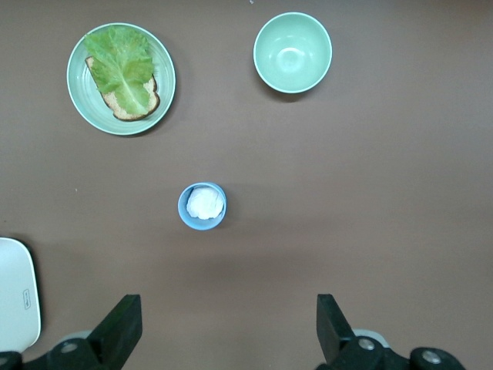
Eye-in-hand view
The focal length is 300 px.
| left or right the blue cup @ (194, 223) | left |
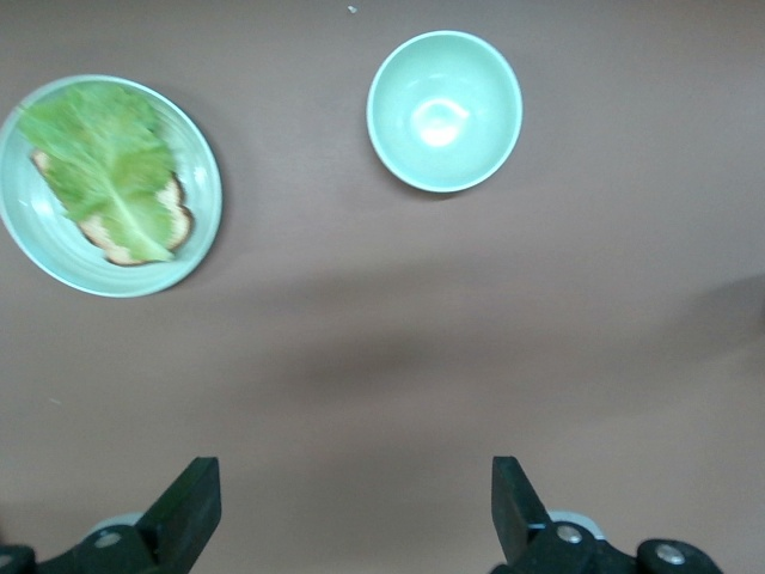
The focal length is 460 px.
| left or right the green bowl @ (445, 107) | right |
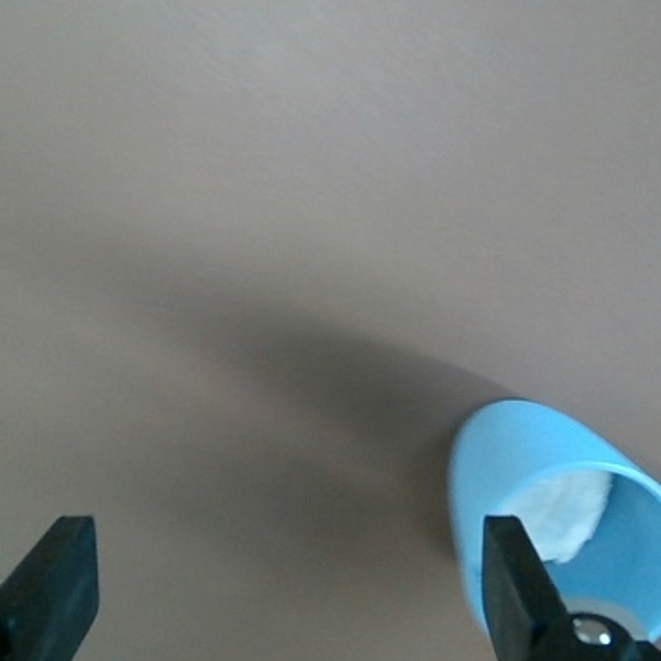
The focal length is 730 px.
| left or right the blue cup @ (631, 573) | right |
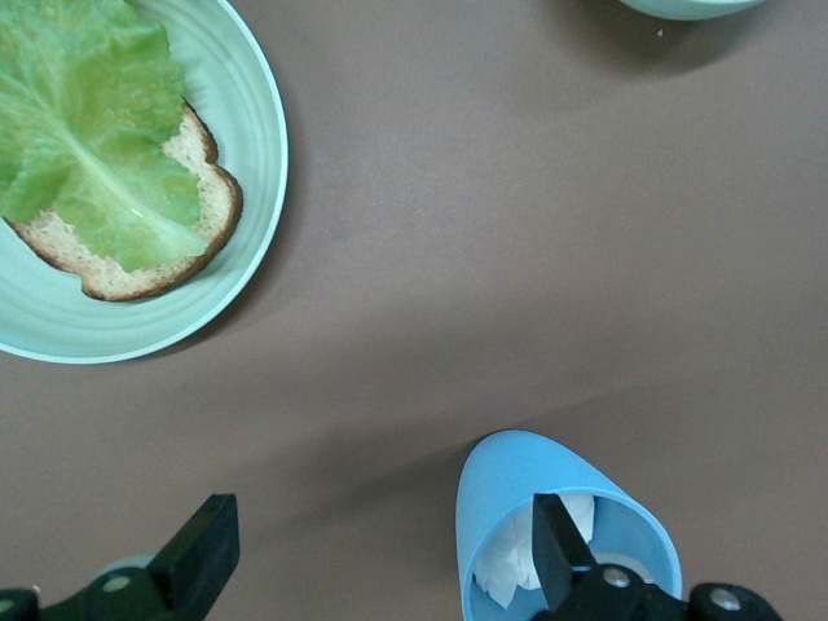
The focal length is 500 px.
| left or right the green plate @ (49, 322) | left |
